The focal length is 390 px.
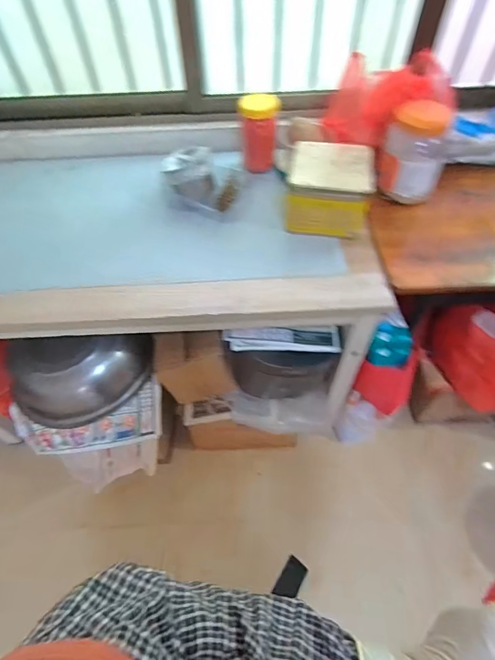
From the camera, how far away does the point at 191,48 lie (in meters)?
1.03

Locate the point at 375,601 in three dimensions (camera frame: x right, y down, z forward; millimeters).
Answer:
(377, 796, 1138)

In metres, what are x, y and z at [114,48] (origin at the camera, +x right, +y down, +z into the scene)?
(-0.370, -0.781, 1.078)

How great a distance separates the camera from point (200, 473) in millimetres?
1310

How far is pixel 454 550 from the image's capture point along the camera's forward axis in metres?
1.16

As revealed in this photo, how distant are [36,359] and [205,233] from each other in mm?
520

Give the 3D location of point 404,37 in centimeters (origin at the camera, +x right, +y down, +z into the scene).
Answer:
(42.8, -79.6, 105.7)

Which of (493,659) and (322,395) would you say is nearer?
(493,659)

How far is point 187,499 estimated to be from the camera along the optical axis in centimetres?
129.8

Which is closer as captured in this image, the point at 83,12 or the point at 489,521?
the point at 83,12

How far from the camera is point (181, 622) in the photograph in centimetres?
26.3

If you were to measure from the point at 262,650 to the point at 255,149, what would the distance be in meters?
1.04

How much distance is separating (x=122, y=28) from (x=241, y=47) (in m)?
0.33

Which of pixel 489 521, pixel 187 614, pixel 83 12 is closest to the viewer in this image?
pixel 187 614

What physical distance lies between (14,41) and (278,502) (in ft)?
5.04

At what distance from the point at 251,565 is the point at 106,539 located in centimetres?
48.3

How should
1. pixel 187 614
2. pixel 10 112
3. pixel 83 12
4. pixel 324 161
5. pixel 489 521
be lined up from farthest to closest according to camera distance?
pixel 489 521 > pixel 10 112 > pixel 83 12 > pixel 324 161 > pixel 187 614

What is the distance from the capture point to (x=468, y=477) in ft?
4.36

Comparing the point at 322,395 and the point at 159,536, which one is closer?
the point at 322,395

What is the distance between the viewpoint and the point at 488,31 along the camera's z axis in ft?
3.61

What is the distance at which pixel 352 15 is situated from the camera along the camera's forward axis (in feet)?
3.39

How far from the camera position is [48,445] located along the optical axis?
104.8 cm

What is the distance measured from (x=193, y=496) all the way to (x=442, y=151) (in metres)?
1.23
